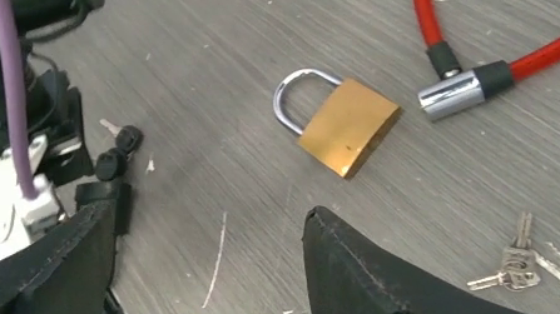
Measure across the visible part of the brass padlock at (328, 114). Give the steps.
Actual size: about 6.5 cm
Edges: (304, 148), (354, 80)
Size in pixels = sqrt((354 - 304)^2 + (148 - 80)^2) = 84 px
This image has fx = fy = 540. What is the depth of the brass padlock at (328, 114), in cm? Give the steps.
Depth = focal length * actual size / size in pixels = 540 * 6.5 / 84 = 41.8 cm
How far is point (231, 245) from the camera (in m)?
0.442
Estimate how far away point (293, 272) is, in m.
0.409
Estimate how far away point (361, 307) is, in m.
0.092
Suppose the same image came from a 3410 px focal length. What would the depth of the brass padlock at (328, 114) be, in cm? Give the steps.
Depth = focal length * actual size / size in pixels = 3410 * 6.5 / 84 = 263.9 cm
